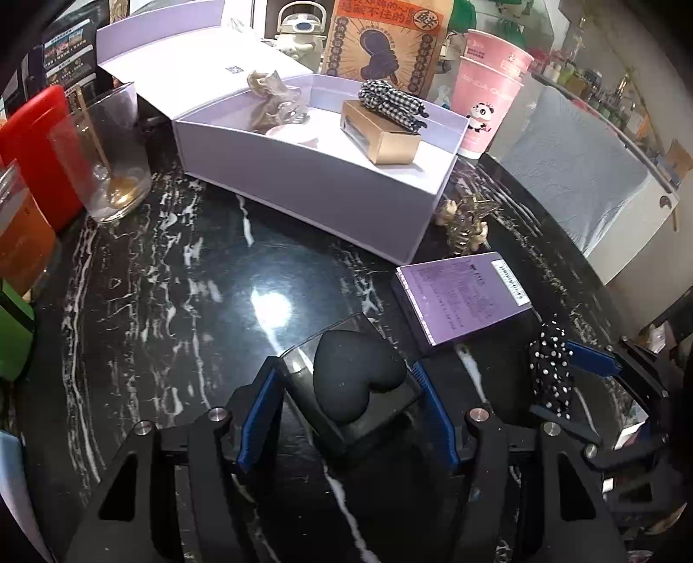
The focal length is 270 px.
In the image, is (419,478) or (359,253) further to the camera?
(359,253)

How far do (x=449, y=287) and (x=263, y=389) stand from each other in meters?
0.114

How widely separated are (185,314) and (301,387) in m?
0.091

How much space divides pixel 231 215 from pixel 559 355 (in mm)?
246

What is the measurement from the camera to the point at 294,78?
0.250m

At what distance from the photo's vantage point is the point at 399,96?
19.1 centimetres

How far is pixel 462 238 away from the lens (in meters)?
0.179

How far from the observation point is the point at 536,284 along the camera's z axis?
0.608ft

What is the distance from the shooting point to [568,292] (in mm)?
189

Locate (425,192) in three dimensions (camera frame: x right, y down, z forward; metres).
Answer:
(0.041, -0.051, 0.125)

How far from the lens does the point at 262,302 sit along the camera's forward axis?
0.145 metres

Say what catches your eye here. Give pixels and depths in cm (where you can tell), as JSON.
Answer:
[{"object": "red canister", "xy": [39, 147]}, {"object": "black heart-shaped sponge", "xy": [359, 385], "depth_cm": 8.5}, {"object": "open lilac box", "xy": [312, 182], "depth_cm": 15.4}, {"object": "black marble table", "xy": [173, 282], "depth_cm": 14.2}, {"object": "glass tumbler", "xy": [108, 151]}, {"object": "checked scrunchie", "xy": [390, 100], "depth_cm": 20.2}]

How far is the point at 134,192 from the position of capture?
0.162 m

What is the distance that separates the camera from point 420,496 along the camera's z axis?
97 mm

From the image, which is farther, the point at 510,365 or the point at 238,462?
the point at 510,365

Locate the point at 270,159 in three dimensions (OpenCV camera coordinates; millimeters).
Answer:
(-49, -87, 153)

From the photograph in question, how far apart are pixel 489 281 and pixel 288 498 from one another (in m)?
0.168

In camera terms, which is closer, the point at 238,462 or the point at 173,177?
the point at 238,462
